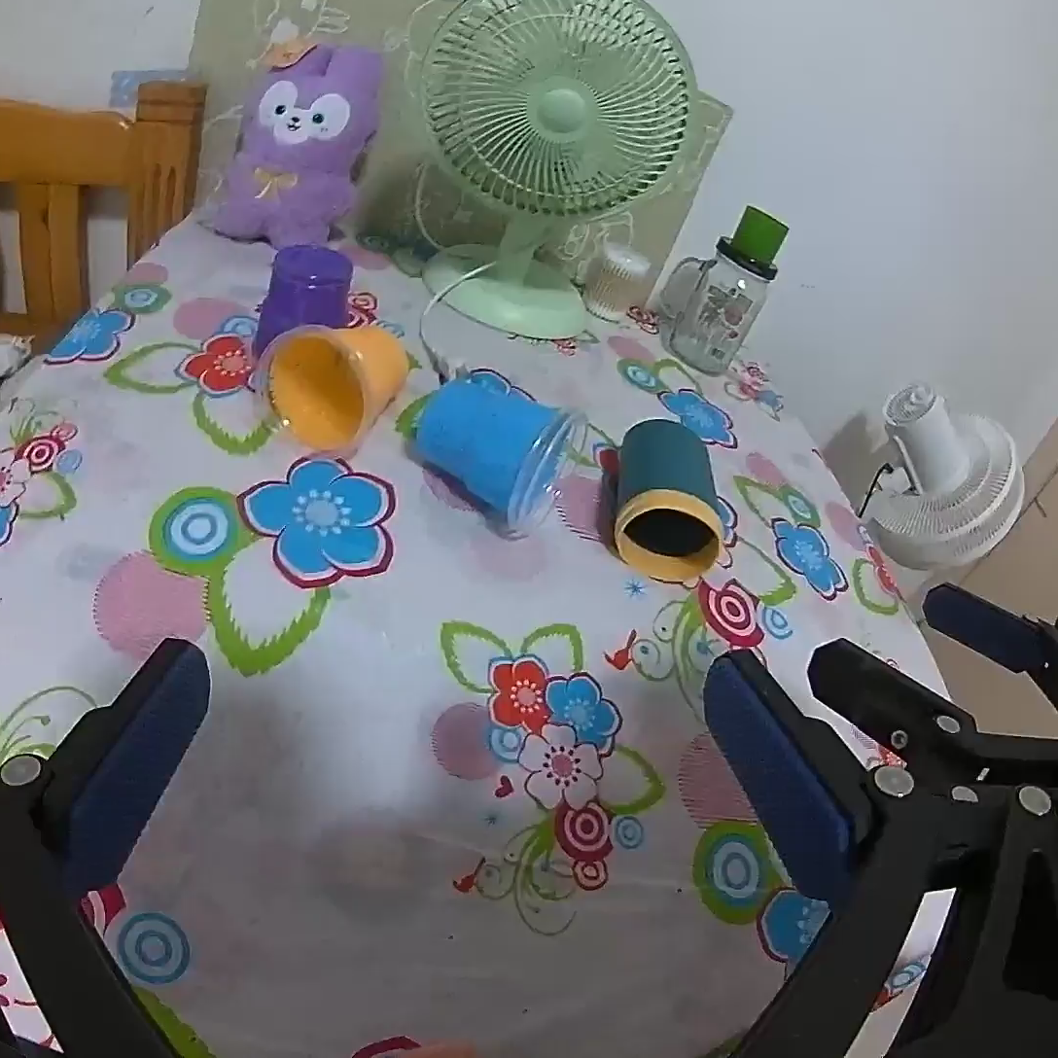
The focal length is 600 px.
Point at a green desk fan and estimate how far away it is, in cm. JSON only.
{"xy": [555, 89], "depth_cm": 36.3}
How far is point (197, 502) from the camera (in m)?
0.297
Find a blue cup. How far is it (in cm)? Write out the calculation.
Pixel: (496, 440)
Endpoints: (472, 497), (510, 391)
Size in the image = √((510 - 472)² + (497 - 391)²) = 113 px
True size ≈ 6.3 cm
Distance = focal length × true size / size in the image = 600 × 6.3 / 113 = 33.5 cm
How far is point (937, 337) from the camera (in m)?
0.741
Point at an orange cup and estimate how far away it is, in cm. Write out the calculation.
Pixel: (329, 384)
Endpoints: (286, 428), (366, 326)
Size in the image = √((366 - 286)² + (428 - 326)²) = 130 px
True size ≈ 7.9 cm
Distance = focal length × true size / size in the image = 600 × 7.9 / 130 = 36.5 cm
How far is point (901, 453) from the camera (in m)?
0.702
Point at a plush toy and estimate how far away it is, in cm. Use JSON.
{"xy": [312, 116], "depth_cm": 48.1}
